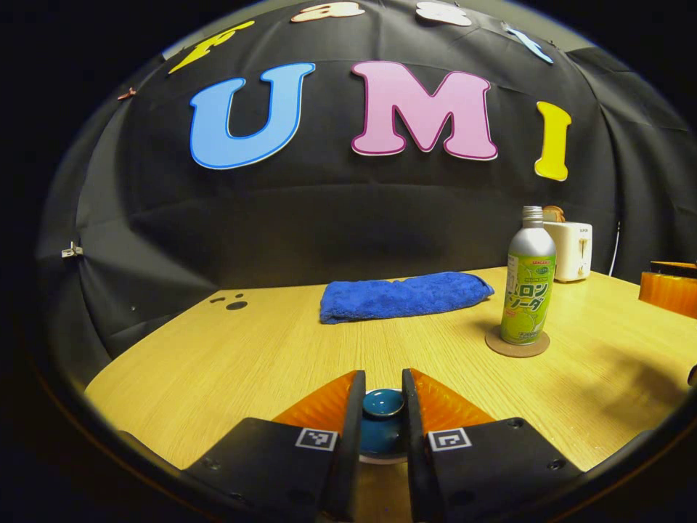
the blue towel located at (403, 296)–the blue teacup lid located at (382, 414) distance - 34.8 cm
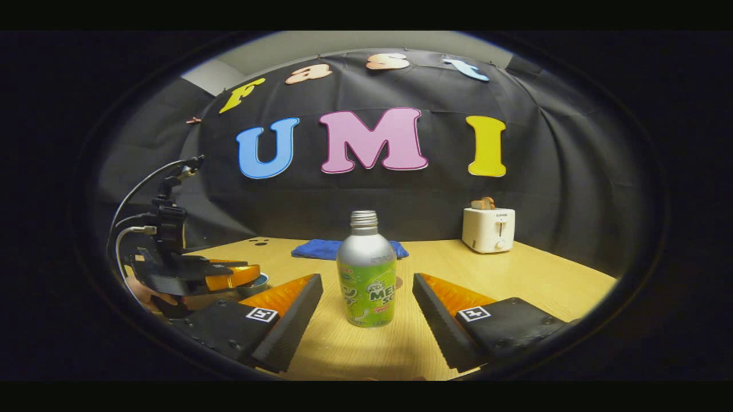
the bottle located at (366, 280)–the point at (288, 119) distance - 68.6 cm
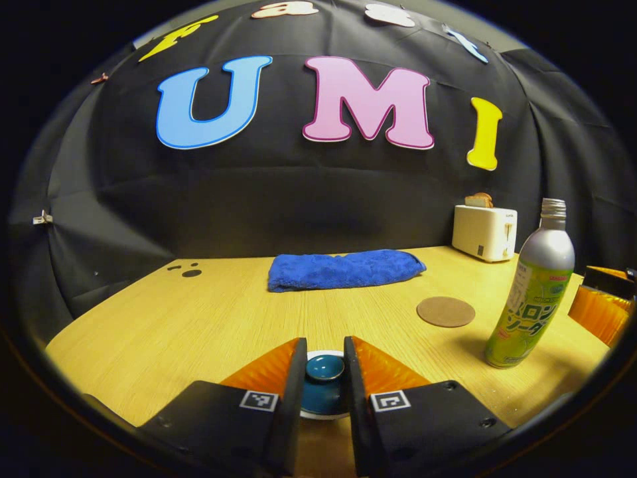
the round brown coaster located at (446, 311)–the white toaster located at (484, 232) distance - 34.8 cm
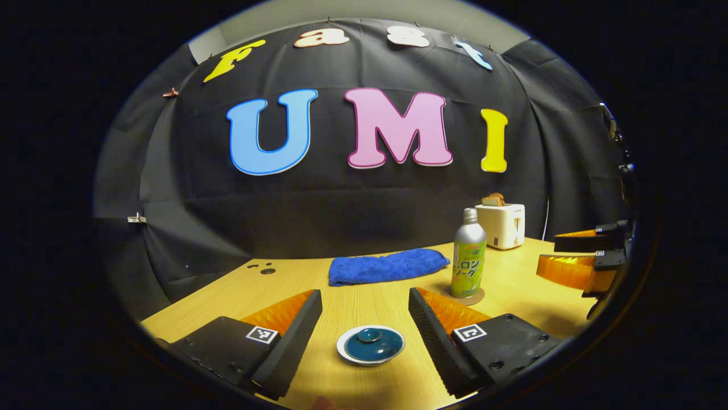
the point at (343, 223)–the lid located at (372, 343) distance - 47.4 cm
